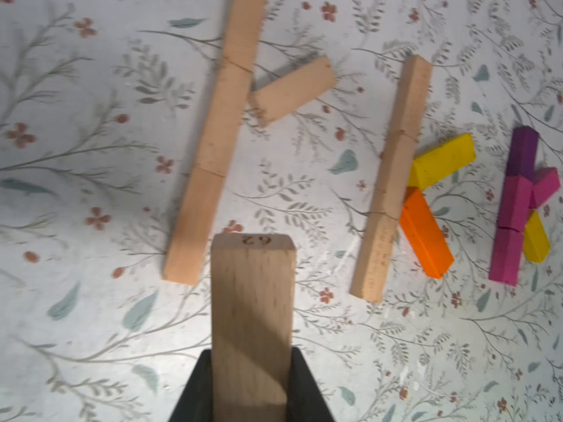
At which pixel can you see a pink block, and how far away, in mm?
(546, 184), 378 mm

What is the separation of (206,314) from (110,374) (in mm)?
70

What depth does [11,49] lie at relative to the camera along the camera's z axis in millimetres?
135

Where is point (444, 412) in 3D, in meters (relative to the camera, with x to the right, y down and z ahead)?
(0.179, 0.211, 0.319)

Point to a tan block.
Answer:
(252, 296)

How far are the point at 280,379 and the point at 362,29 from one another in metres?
0.282

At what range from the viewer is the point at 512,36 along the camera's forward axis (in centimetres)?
36.4

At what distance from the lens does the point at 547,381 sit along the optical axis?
417 millimetres

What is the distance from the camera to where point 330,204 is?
0.243 meters

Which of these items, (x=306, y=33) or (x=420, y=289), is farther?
(x=420, y=289)

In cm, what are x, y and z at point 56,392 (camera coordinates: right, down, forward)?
(-14.0, 10.6, 14.7)

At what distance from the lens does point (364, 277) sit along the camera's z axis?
245 millimetres

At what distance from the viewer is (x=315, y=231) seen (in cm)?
23.6

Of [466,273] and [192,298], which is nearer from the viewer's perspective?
[192,298]

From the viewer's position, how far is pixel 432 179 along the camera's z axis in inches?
11.08

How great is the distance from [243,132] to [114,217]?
10.9 centimetres

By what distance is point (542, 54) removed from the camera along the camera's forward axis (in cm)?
39.5

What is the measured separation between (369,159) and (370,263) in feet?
0.297

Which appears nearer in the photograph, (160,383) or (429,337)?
(160,383)
